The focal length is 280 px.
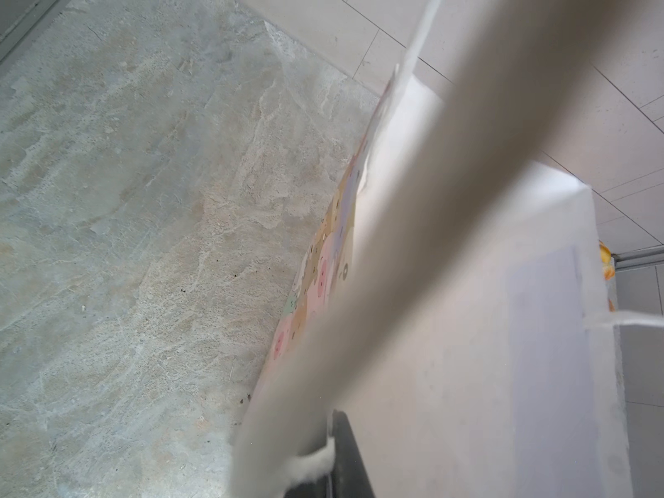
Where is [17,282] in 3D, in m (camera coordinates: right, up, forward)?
(-0.293, -0.028, 0.246)

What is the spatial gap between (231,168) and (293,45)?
0.238 m

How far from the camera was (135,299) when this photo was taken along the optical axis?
0.280 m

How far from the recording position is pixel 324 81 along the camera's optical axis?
46.6 centimetres

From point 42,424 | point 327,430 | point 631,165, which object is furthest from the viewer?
point 631,165

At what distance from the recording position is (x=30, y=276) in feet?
0.825

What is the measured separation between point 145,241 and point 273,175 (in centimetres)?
17.2

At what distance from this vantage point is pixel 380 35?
1.527 feet

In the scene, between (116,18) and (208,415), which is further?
(116,18)

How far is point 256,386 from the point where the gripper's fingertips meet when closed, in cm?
23.0

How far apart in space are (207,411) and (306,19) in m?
0.550

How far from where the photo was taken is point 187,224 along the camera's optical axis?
32.0 cm

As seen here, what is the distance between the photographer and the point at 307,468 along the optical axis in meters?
0.066

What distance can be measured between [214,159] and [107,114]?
12.0 centimetres

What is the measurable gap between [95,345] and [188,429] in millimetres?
119

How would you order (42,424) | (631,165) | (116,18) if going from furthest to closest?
(631,165), (116,18), (42,424)

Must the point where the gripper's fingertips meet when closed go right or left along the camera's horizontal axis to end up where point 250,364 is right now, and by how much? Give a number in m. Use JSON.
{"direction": "left", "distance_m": 0.090}

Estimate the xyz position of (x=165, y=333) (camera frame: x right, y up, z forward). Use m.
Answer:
(-0.175, -0.084, 0.282)

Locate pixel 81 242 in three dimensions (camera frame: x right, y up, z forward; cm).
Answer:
(-25.6, 0.7, 27.5)

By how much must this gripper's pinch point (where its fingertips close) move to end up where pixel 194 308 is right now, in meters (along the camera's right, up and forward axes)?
(-0.149, -0.006, 0.208)

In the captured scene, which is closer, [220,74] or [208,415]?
[208,415]

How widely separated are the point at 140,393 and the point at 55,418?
6.6 centimetres

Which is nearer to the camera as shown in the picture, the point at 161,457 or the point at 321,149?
the point at 161,457

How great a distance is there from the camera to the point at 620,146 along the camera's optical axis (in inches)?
19.93

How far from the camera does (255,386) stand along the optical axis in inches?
11.89

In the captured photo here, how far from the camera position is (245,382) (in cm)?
29.9

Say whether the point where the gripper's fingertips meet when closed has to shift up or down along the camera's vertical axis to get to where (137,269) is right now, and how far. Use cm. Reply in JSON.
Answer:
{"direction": "up", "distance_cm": 3.6}
